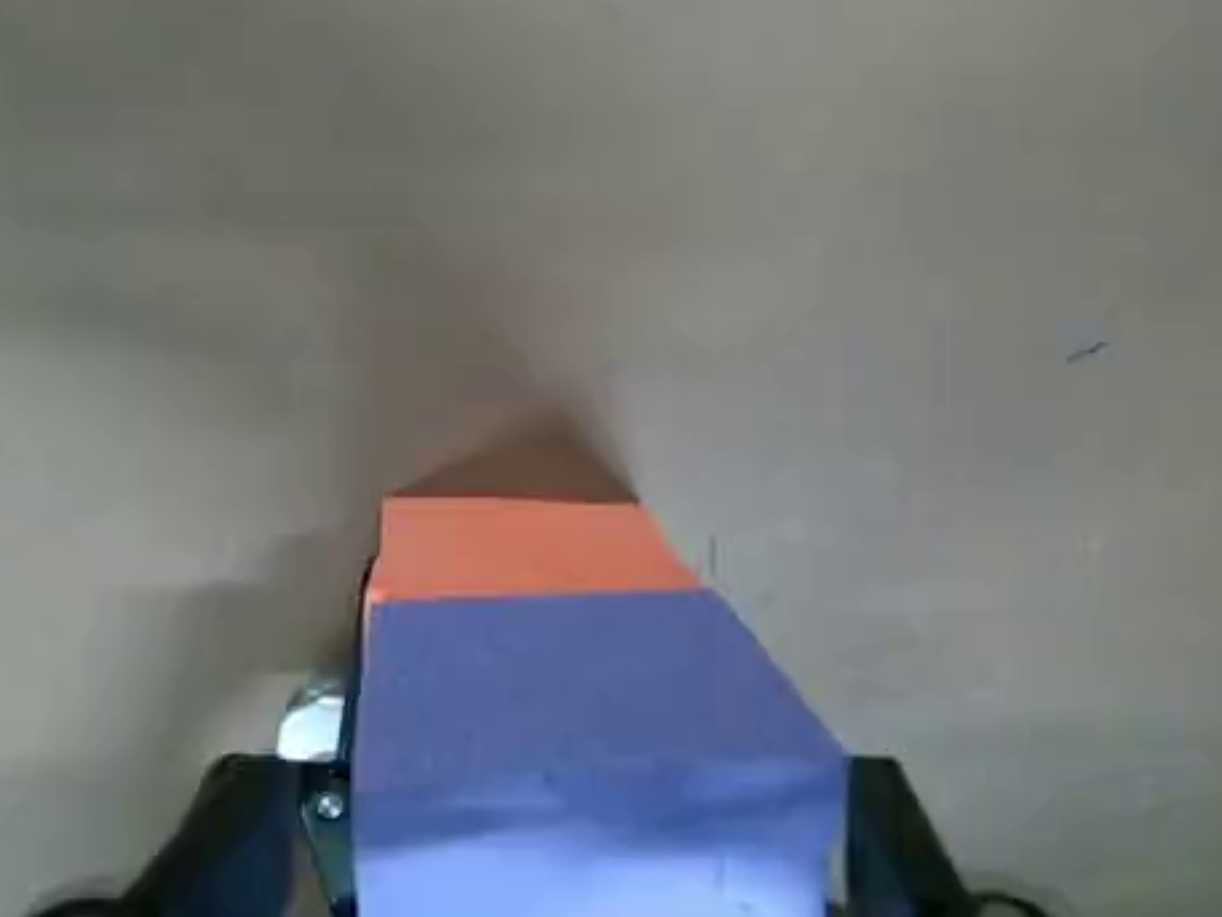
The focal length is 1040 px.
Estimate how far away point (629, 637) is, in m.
0.157
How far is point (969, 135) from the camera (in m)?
0.239
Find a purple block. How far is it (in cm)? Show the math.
Location: (602, 795)
Opposite edges: (354, 819), (840, 819)
Apparent size = 840 - 354 = 486 px
True size ≈ 5.8 cm
Depth = focal length * true size / apparent size = 1040 * 5.8 / 486 = 12.4 cm
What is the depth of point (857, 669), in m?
0.261
